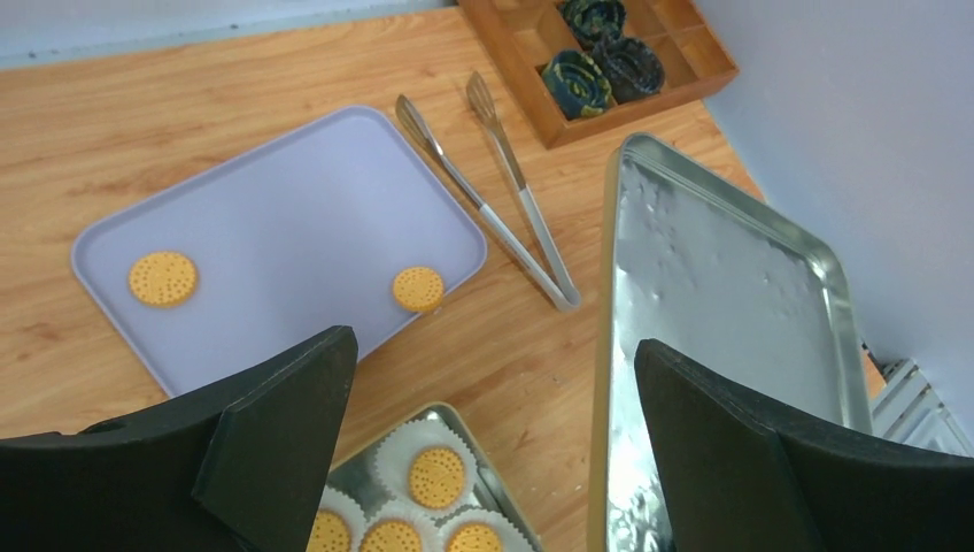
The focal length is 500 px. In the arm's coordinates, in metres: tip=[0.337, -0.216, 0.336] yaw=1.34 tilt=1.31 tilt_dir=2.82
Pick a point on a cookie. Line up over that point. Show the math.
Cookie: pixel (163, 278)
Spot straight below the gripper: (382, 442)
Error right in the picture ≈ -0.191 m
Error up in the picture ≈ 0.118 m
Picture right, in the arm's axes = (cos(yaw), sin(yaw)) = (cos(1.34), sin(1.34)) = (0.229, 0.973)
Picture up, in the arm's axes = (-sin(yaw), cos(yaw)) = (-0.973, 0.229)
Move = error right · picture right + error up · picture up = -0.191 · (0.229, 0.973) + 0.118 · (-0.973, 0.229) = (-0.159, -0.159) m
Target = tip + move = (0.337, -0.216) + (-0.159, -0.159) = (0.178, -0.375) m
Length of the move = √((-0.159)² + (-0.159)²) = 0.225 m
Lined up already (within 0.02 m)? 0.225 ≥ 0.02, so no
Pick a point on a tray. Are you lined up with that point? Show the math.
Tray: pixel (302, 221)
Spot straight below the gripper: (382, 442)
Error right in the picture ≈ -0.095 m
Error up in the picture ≈ 0.195 m
Picture right, in the arm's axes = (cos(yaw), sin(yaw)) = (cos(1.34), sin(1.34)) = (0.229, 0.973)
Picture up, in the arm's axes = (-sin(yaw), cos(yaw)) = (-0.973, 0.229)
Move = error right · picture right + error up · picture up = -0.095 · (0.229, 0.973) + 0.195 · (-0.973, 0.229) = (-0.211, -0.048) m
Target = tip + move = (0.337, -0.216) + (-0.211, -0.048) = (0.126, -0.264) m
Length of the move = √((-0.211)² + (-0.048)²) = 0.216 m
Lined up (within 0.02 m)? 0.216 ≥ 0.02, so no
